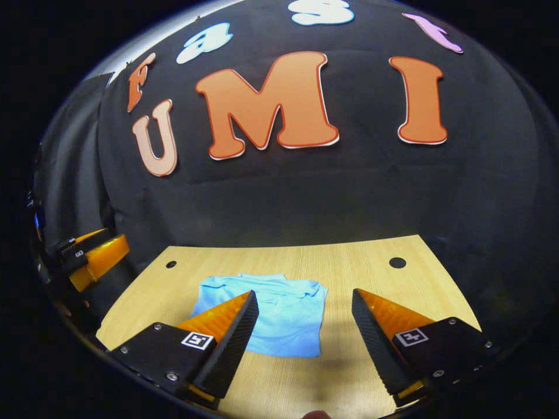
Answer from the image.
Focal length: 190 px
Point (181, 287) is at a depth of 50.3 cm.
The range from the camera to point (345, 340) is 26.4 cm.
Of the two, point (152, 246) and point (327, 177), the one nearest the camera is point (327, 177).
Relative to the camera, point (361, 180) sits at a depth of 44.7 cm.
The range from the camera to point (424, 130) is 32.1 cm.
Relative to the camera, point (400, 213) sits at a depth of 47.7 cm.
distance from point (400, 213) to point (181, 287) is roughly 74.1 cm
